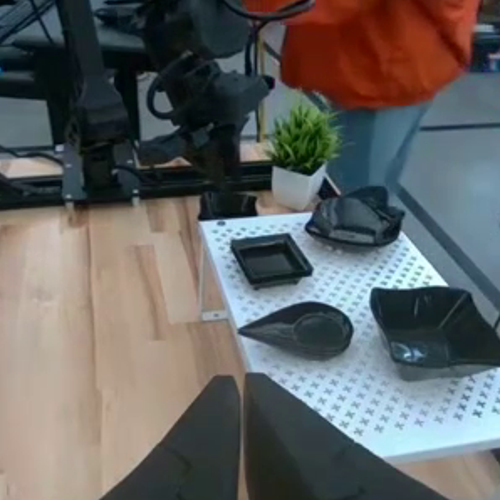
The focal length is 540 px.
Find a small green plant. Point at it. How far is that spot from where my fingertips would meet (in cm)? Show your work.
Where the fingertips would meet: at (243, 395), depth ≈ 10.9 cm
Small green plant: at (304, 146), depth ≈ 81.2 cm
Ahead = object depth − fingertip depth = 81.2 − 10.9 = 70.3 cm
Right of the fingertips ≈ 16.0 cm
Down from the fingertips ≈ -25.3 cm
Distance = √(ahead² + right² + down²) = √(70.3² + 16.0² + (-25.3)²) = 76.4 cm
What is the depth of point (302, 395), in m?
0.42
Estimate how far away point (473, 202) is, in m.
2.63
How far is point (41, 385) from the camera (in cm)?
60.0
